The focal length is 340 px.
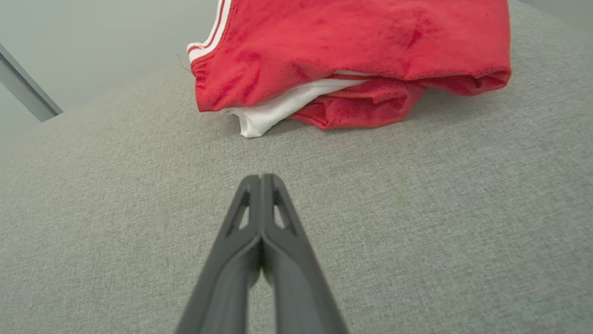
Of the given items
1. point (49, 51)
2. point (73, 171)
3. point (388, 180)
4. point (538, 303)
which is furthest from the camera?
point (49, 51)

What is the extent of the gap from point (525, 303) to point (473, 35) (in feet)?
0.451

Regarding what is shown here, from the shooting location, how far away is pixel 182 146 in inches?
10.59

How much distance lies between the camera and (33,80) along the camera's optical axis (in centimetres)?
67.7

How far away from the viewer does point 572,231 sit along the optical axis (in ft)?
0.545

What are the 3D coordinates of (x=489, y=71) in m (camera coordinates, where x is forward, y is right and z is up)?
(0.192, 0.101, 0.051)

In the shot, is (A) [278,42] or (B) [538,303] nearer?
(B) [538,303]

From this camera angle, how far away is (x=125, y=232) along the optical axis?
8.94 inches

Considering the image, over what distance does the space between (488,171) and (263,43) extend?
0.152m

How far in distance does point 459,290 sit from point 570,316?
0.040 meters

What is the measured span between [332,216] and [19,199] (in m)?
0.304

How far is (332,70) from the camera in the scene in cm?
20.4

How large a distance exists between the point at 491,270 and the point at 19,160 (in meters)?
0.454

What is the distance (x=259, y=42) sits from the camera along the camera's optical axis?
0.756 ft

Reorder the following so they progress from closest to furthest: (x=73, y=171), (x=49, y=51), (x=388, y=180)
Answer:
(x=388, y=180)
(x=73, y=171)
(x=49, y=51)

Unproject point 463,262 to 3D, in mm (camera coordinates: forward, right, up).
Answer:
(169, 76, -44)

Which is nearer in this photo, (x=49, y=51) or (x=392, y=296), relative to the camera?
(x=392, y=296)

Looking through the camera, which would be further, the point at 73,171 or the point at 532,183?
the point at 73,171

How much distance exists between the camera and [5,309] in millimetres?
218

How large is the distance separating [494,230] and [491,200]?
16mm

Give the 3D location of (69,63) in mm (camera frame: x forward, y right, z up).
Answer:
(672, -492, 225)

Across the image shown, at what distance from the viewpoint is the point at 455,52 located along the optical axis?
19.6 cm

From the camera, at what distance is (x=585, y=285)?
0.504 ft
